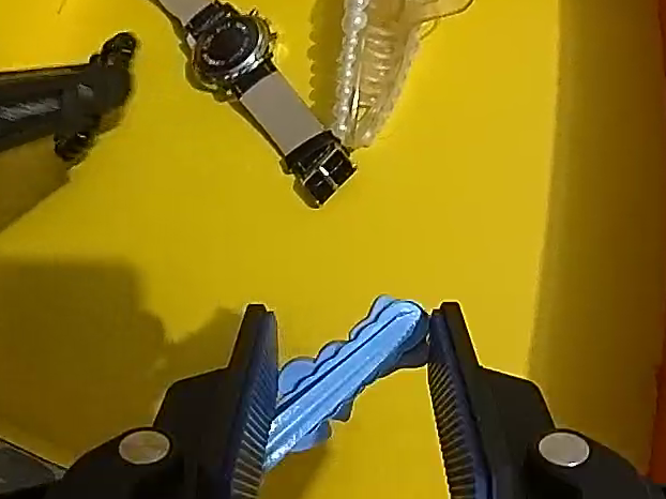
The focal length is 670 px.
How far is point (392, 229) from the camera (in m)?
0.232
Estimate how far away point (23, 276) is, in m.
0.274
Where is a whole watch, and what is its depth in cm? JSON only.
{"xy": [228, 44], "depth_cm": 28.0}
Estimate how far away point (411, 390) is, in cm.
20.4
